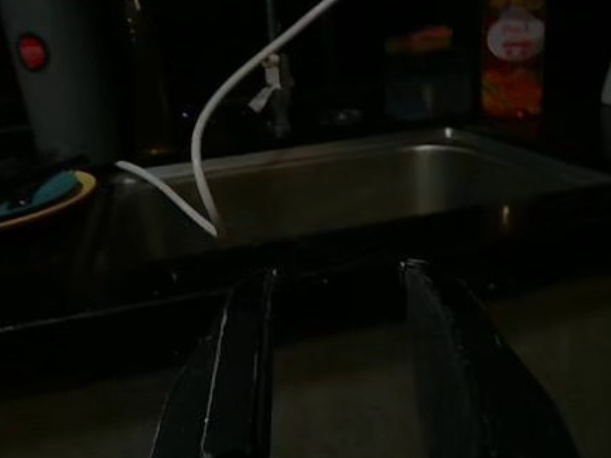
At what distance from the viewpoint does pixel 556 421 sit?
0.230 ft

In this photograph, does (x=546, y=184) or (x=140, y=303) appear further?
(x=546, y=184)

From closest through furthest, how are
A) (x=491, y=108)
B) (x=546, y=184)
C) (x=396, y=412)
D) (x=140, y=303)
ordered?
(x=140, y=303), (x=396, y=412), (x=546, y=184), (x=491, y=108)

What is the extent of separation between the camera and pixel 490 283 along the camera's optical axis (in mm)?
438

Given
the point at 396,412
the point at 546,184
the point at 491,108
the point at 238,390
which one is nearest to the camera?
the point at 238,390

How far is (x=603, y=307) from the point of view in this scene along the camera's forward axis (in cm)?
50.4

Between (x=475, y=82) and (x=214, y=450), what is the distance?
3.089 feet

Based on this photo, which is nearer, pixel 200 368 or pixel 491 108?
pixel 200 368

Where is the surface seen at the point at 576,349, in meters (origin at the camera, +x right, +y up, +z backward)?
(0.239, -0.107, -0.512)

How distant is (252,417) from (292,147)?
785 mm

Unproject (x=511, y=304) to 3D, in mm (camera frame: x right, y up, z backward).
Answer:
(169, -62, -475)

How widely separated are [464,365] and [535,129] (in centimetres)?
77.8

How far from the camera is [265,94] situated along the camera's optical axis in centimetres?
82.8

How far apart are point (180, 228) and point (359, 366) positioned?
0.401 meters

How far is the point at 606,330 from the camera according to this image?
1.685 feet

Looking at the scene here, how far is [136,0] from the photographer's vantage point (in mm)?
735

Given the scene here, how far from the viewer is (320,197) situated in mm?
855

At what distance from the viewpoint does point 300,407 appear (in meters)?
0.454

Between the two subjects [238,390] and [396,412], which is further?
[396,412]

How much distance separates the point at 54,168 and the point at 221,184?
24.3 cm

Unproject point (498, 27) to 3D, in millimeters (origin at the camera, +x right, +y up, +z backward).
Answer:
(275, 288, -803)

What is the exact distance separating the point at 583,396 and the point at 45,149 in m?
0.682

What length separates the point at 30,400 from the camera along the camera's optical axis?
39.2 cm
